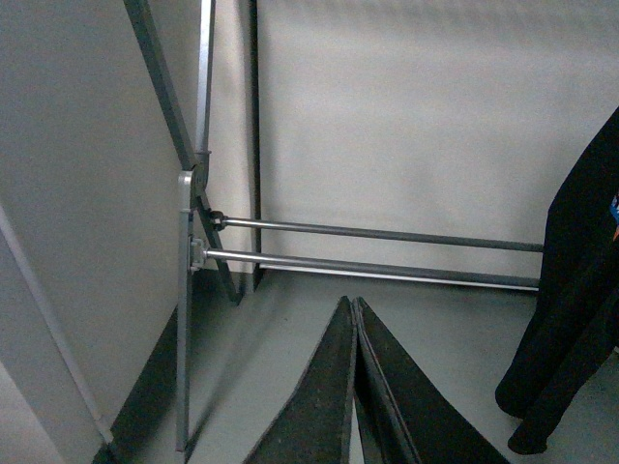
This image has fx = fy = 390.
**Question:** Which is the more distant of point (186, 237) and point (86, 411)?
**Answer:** point (186, 237)

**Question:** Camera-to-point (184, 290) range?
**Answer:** 934 mm

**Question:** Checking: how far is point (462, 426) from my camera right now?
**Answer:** 61 mm

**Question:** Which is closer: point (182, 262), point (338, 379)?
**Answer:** point (338, 379)

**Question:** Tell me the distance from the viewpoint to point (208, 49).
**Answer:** 912 mm

